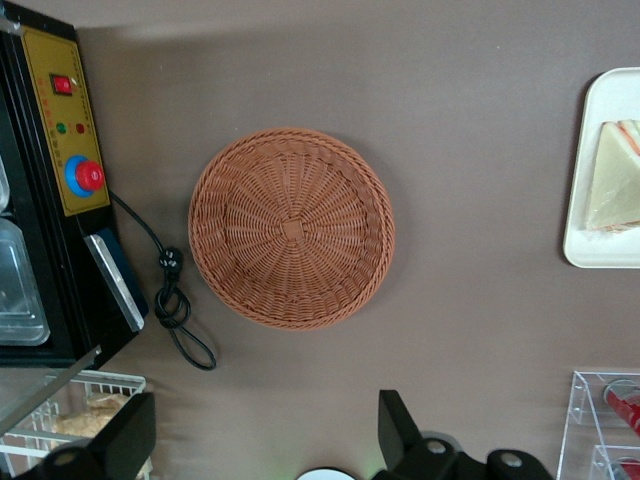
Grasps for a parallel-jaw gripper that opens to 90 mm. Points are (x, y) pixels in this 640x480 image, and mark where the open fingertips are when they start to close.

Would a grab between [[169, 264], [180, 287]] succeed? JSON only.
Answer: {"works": false, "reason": "too_narrow"}

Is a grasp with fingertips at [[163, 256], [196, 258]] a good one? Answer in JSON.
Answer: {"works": false, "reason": "off_balance"}

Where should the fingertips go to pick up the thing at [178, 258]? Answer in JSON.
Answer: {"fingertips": [[159, 276], [191, 278]]}

